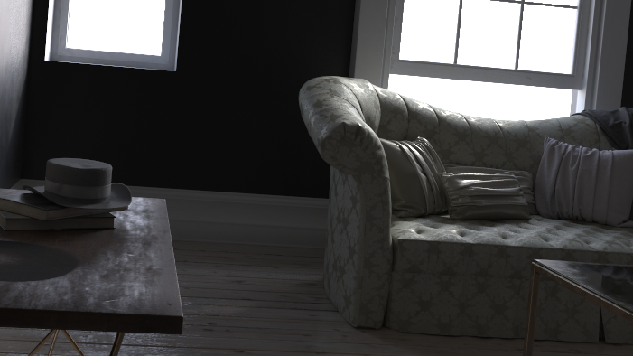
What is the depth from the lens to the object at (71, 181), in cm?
203.3
